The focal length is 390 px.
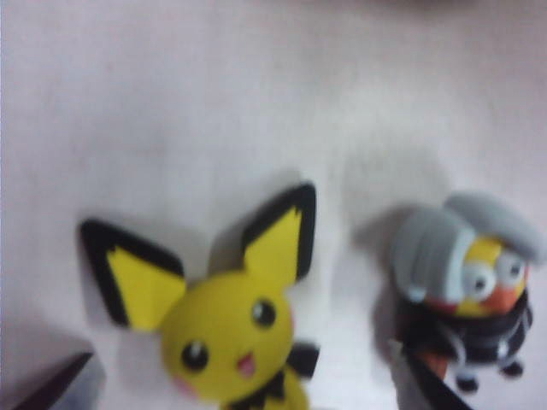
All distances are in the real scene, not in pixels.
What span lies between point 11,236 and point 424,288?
0.360ft

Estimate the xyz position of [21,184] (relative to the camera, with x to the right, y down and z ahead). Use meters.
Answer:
(-0.067, -0.005, 0.100)

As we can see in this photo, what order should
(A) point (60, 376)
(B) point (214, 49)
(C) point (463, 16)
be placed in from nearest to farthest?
(A) point (60, 376) < (B) point (214, 49) < (C) point (463, 16)

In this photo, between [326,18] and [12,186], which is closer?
[12,186]

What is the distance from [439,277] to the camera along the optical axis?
0.104m

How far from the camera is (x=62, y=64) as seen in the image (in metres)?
0.103

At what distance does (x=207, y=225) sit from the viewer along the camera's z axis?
11.4 centimetres

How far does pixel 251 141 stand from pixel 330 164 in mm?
27

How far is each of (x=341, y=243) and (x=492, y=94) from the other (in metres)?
0.081

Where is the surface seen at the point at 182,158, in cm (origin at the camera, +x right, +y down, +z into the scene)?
(-2.8, -1.4, 11.2)

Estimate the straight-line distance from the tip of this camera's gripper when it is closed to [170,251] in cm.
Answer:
3.7

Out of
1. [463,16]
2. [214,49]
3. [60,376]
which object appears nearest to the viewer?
[60,376]

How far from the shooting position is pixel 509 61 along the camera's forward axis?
0.479 ft

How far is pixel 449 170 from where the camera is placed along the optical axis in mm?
139

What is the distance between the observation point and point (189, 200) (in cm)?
11.2

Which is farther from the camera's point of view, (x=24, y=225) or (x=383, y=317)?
(x=383, y=317)

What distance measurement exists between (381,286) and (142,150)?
87 millimetres

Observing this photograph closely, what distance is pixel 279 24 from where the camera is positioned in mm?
120

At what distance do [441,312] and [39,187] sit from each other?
0.381ft

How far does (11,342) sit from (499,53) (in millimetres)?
182

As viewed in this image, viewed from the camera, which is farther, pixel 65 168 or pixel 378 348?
pixel 378 348

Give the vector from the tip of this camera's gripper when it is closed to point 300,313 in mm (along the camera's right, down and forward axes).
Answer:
(15, -4, 28)

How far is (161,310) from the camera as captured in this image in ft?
0.317

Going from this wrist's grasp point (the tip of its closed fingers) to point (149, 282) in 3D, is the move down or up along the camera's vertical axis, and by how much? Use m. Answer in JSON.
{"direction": "up", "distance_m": 0.019}

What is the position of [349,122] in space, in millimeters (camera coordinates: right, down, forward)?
(23, -27, 127)

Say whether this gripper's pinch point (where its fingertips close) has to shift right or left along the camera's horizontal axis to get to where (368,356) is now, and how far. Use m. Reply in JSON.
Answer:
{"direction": "right", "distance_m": 0.039}

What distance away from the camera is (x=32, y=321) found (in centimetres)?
10.1
